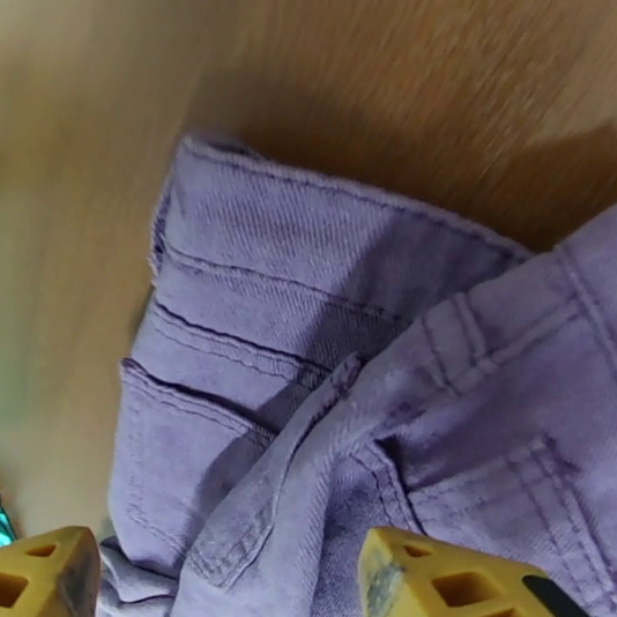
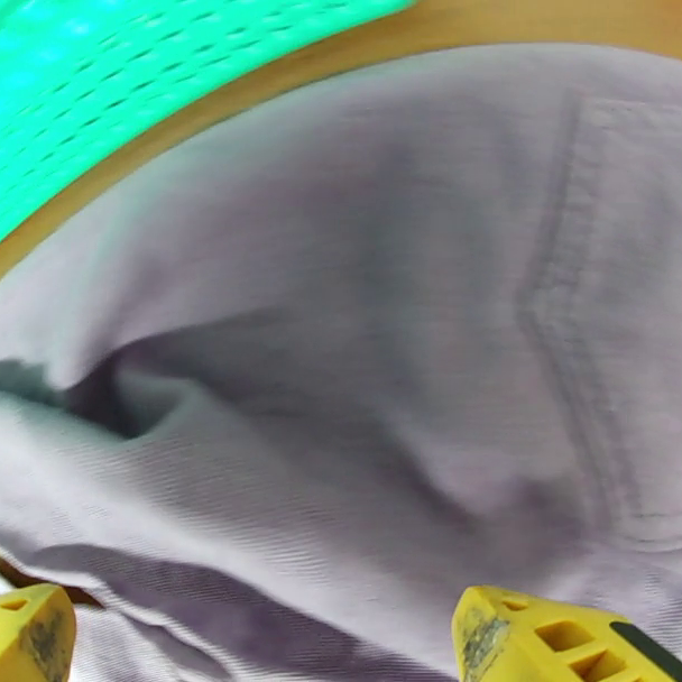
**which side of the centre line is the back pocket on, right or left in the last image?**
right

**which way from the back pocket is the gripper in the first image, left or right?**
right

